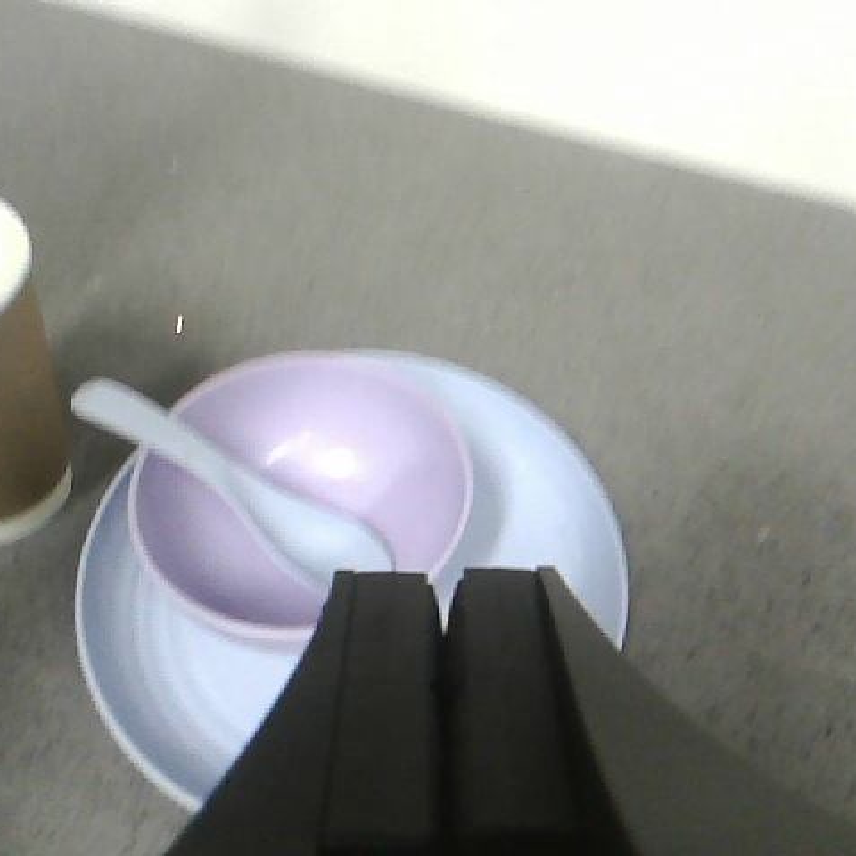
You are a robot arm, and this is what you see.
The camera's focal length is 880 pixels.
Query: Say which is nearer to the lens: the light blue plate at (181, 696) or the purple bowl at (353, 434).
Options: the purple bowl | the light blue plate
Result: the light blue plate
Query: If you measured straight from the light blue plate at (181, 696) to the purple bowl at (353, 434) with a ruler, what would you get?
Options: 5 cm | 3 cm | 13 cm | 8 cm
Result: 13 cm
